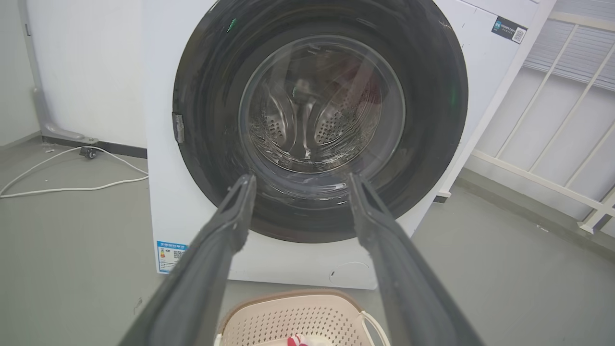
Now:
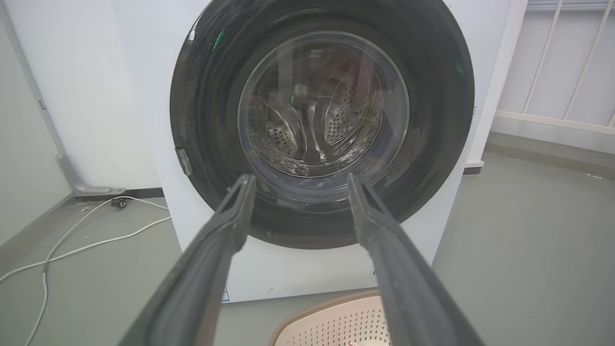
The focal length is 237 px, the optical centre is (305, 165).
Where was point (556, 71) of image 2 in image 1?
[534, 127]
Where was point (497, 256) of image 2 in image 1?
[445, 281]
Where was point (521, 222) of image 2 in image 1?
[472, 255]
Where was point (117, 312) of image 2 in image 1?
[66, 264]
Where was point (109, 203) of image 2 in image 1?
[78, 150]
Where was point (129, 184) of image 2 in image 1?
[104, 136]
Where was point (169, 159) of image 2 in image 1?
[162, 122]
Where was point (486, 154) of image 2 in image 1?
[454, 187]
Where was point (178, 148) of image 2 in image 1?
[176, 113]
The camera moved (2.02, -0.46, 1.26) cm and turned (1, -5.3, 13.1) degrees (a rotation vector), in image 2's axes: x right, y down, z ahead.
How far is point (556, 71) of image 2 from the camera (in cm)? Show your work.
Match in image 1: (534, 127)
Lens distortion: too large to triangulate
Depth ~ 131.9 cm
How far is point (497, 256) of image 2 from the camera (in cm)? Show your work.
Match in image 1: (445, 281)
Lens distortion: too large to triangulate
Depth ~ 74.4 cm
